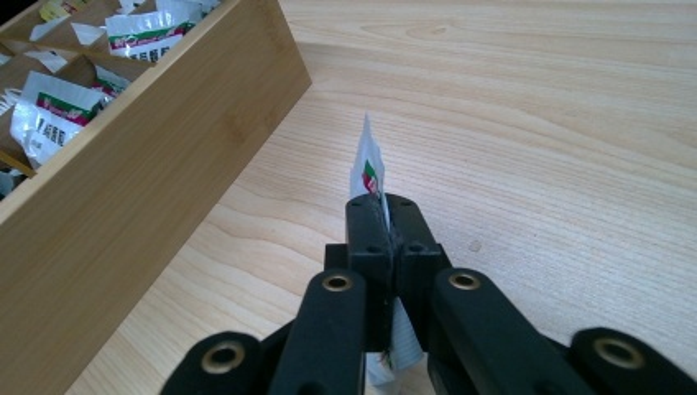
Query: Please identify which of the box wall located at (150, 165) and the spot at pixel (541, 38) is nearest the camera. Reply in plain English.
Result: Measured from the camera, the closer of the box wall located at (150, 165) and the spot at pixel (541, 38) is the box wall located at (150, 165).
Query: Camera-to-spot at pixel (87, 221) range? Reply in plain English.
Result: The spot at pixel (87, 221) has a depth from the camera of 152 mm.
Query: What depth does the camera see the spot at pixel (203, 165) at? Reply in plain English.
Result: The camera is separated from the spot at pixel (203, 165) by 193 mm.
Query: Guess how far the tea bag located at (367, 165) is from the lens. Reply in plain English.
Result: The distance between the lens and the tea bag located at (367, 165) is 115 mm.
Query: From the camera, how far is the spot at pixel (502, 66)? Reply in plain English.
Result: The distance between the camera and the spot at pixel (502, 66) comes out to 210 mm.
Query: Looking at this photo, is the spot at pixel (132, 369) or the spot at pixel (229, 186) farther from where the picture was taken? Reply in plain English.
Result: Measured from the camera, the farther of the spot at pixel (132, 369) and the spot at pixel (229, 186) is the spot at pixel (229, 186).
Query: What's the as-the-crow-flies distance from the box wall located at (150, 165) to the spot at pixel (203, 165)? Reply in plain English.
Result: The segment joining the box wall located at (150, 165) and the spot at pixel (203, 165) has a length of 29 mm.
